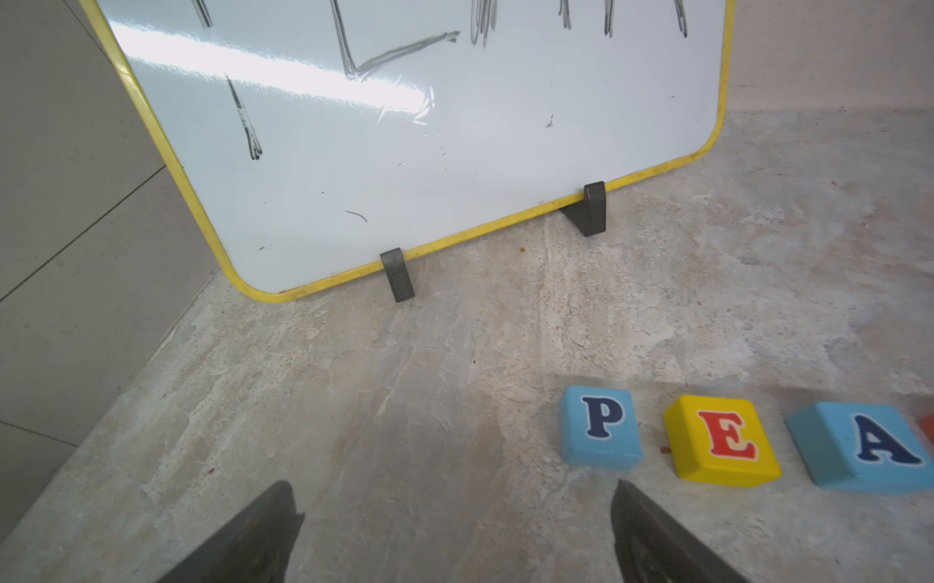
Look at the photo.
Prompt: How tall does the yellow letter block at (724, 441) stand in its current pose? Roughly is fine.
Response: ~2 centimeters.

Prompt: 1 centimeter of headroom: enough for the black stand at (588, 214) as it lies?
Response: No.

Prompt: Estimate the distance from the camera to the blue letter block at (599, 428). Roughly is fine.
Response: ~14 centimeters.

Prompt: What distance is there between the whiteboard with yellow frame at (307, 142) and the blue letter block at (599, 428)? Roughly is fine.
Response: ~19 centimeters.

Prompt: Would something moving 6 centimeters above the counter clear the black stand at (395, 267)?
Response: Yes.

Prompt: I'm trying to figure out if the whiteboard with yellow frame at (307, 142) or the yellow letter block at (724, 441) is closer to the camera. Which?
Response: The yellow letter block.

